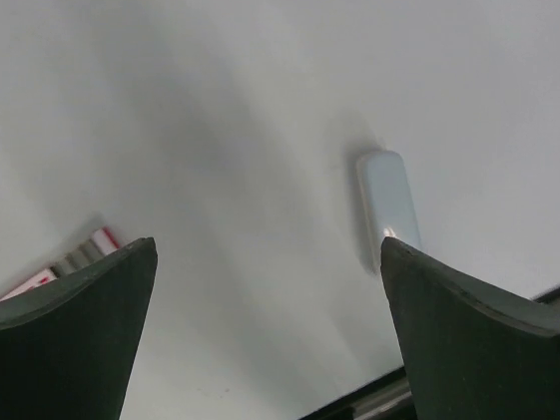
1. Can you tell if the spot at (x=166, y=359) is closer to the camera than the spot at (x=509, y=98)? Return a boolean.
false
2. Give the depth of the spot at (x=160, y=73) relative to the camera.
29.7 centimeters
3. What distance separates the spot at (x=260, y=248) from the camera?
32.1 centimeters
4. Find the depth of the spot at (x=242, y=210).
31.5 centimeters
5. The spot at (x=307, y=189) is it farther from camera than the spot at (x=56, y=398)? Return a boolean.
true
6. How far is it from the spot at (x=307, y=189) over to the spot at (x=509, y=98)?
16.6 centimeters
